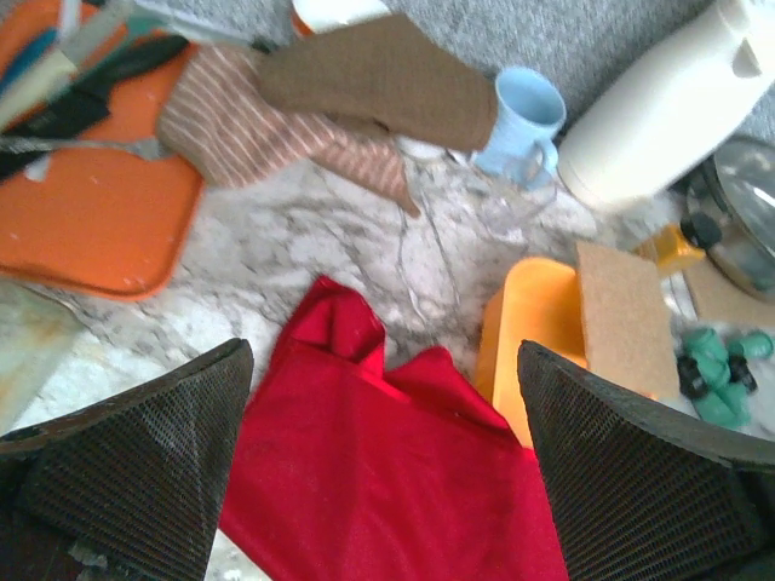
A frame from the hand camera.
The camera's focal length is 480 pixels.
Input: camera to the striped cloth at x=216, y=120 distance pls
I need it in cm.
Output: 45.6
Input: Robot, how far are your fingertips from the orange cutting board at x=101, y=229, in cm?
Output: 35.1
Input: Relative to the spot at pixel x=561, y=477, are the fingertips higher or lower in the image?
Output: higher
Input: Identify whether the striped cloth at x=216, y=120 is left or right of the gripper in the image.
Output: left
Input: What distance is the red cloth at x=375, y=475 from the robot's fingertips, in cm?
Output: 24.2
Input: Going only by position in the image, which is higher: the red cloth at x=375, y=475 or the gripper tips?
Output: the gripper tips
